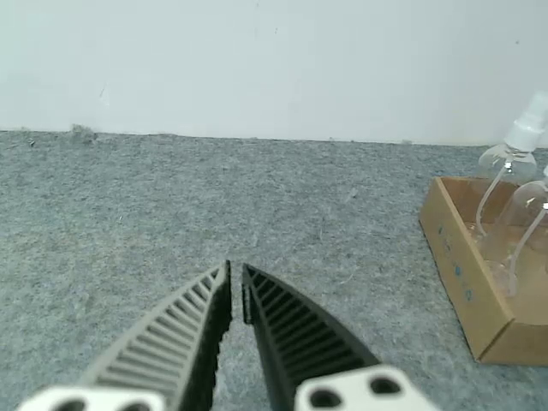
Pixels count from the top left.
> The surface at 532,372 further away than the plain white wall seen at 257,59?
no
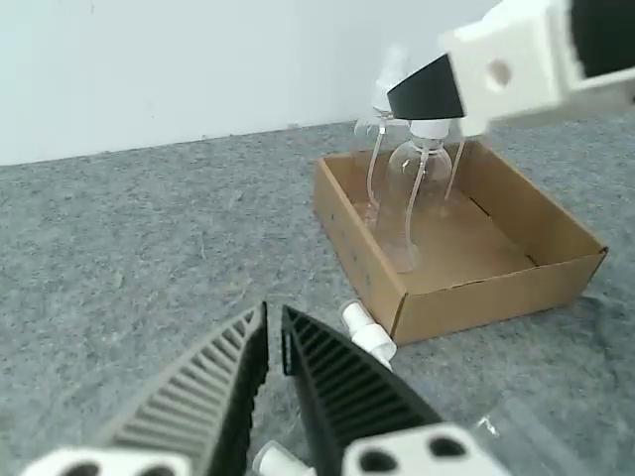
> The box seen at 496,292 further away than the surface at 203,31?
no
